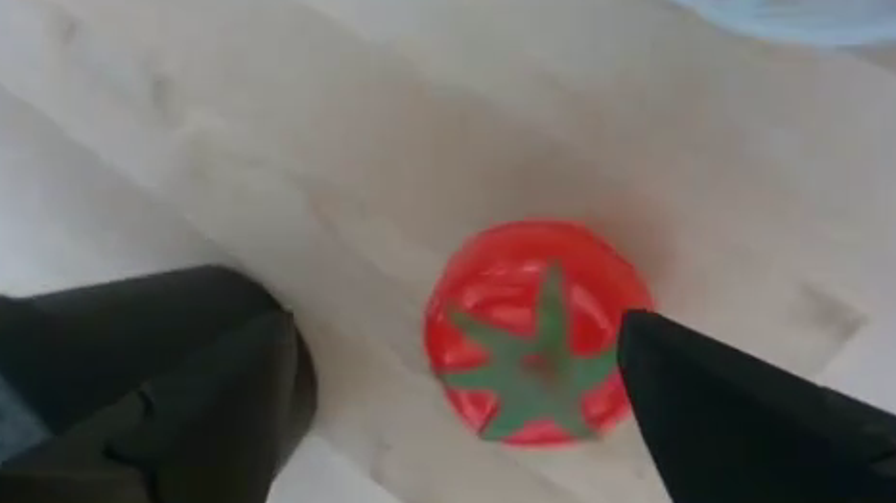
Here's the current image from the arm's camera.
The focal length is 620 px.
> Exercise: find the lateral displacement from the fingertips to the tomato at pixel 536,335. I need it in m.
0.018 m right, roughly.
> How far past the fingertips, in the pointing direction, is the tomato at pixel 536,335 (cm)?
The tomato at pixel 536,335: 2.2 cm.
